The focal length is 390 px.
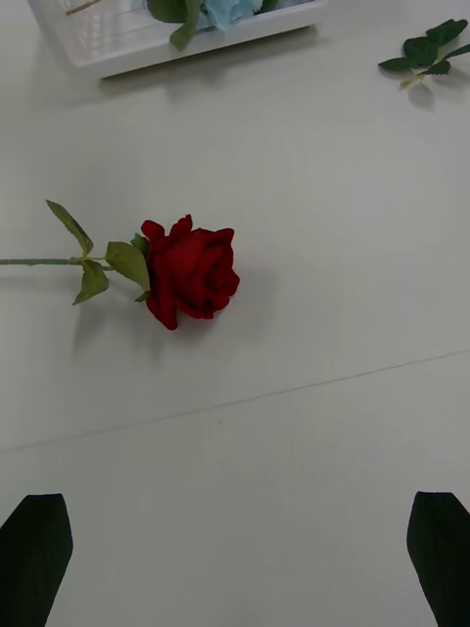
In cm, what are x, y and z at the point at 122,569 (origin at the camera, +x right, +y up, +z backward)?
(-7.1, -16.8, -25.1)

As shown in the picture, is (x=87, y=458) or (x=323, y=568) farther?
(x=87, y=458)

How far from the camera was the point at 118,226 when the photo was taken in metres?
0.390

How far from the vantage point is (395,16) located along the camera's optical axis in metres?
0.486

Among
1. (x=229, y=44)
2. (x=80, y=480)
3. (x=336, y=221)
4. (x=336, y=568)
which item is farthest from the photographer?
(x=229, y=44)

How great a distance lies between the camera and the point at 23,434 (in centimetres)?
30.4

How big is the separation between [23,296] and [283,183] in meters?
0.277

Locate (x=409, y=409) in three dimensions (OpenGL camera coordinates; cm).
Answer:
(12.6, -6.6, -26.9)

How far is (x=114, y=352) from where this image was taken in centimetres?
32.6

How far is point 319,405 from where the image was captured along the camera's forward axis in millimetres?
280

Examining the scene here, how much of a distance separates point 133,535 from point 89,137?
43.4 cm

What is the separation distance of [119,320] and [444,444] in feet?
0.876

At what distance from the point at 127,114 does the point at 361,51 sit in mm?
297

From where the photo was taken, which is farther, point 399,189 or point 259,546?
point 399,189

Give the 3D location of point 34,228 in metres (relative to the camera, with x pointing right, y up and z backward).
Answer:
(-0.208, 0.092, -0.408)

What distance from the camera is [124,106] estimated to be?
485 millimetres

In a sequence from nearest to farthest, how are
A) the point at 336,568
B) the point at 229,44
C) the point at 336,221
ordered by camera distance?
1. the point at 336,568
2. the point at 336,221
3. the point at 229,44

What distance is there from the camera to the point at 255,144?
0.416 meters

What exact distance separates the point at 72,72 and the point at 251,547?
1.793 ft

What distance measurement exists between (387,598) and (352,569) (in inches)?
0.89

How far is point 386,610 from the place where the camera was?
0.221 meters

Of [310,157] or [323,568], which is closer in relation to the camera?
[323,568]

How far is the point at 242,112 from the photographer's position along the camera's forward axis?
0.444 m
